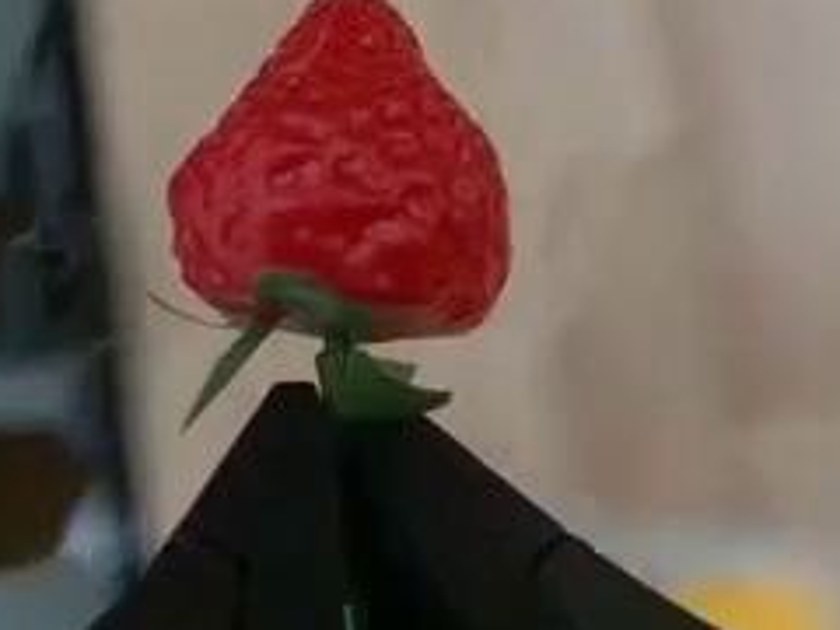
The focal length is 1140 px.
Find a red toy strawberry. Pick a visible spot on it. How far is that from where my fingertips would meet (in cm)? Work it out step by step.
Where the fingertips would meet: at (362, 433), depth ≈ 10.9 cm
Red toy strawberry: at (341, 190), depth ≈ 10.2 cm
Forward = object depth - fingertip depth = 10.2 - 10.9 = -0.7 cm
Right of the fingertips ≈ -0.3 cm
Down from the fingertips ≈ -2.3 cm
Straight-line distance = sqrt(forward^2 + right^2 + down^2) = sqrt((-0.7)^2 + (-0.3)^2 + (-2.3)^2) = 2.4 cm
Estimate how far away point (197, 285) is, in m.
0.109
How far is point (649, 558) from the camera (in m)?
0.317
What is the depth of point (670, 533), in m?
0.315
